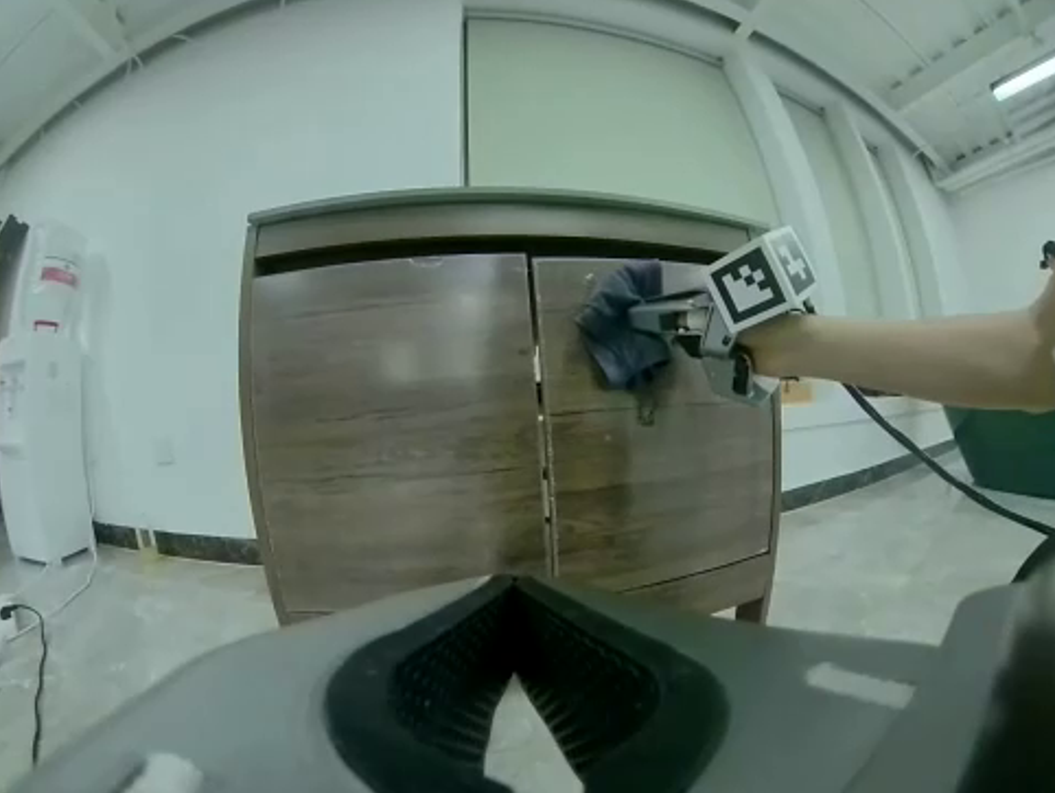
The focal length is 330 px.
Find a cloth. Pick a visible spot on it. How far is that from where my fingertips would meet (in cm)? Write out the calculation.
Where the fingertips would meet: at (524, 570), depth ~ 11.0 cm
Cloth: at (629, 355), depth ~ 37.6 cm
Forward = object depth - fingertip depth = 37.6 - 11.0 = 26.6 cm
Right of the fingertips ~ 14.4 cm
Down from the fingertips ~ -12.9 cm
Distance = sqrt(forward**2 + right**2 + down**2) = sqrt(26.6**2 + 14.4**2 + (-12.9)**2) = 32.9 cm
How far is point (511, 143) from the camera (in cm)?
110.0
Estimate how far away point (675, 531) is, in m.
0.404
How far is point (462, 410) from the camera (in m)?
0.381
